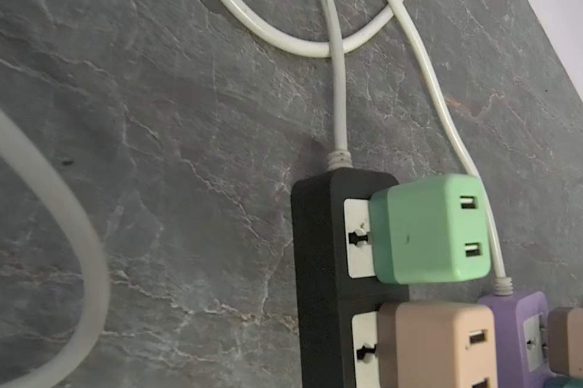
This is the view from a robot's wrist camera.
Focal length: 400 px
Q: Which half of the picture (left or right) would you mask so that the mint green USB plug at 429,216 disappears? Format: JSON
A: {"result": "right"}
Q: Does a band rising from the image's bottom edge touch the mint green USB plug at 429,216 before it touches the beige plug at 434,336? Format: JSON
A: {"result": "no"}
